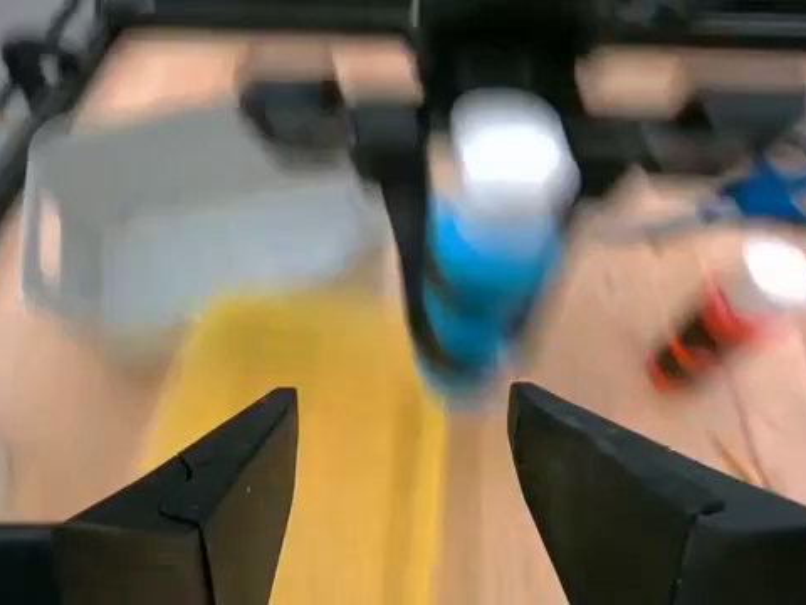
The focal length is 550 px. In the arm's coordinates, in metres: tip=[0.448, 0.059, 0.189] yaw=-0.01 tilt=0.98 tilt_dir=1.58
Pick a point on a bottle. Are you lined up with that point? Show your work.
Bottle: at (487, 252)
Spot straight below the gripper: (388, 575)
Gap right in the picture ≈ 0.026 m
Gap up in the picture ≈ 0.046 m
Picture right, in the arm's axes = (cos(yaw), sin(yaw)) = (cos(-0.01), sin(-0.01)) = (1.000, -0.010)
Picture up, in the arm's axes = (-sin(yaw), cos(yaw)) = (0.010, 1.000)
Move = gap right * picture right + gap up * picture up = 0.026 * (1.000, -0.010) + 0.046 * (0.010, 1.000) = (0.026, 0.046) m
Goal = tip + move = (0.448, 0.059) + (0.026, 0.046) = (0.474, 0.105) m
Distance to move = sqrt(0.026^2 + 0.046^2) = 0.053 m
Lined up (within 0.02 m)? 0.053 >= 0.02, so no
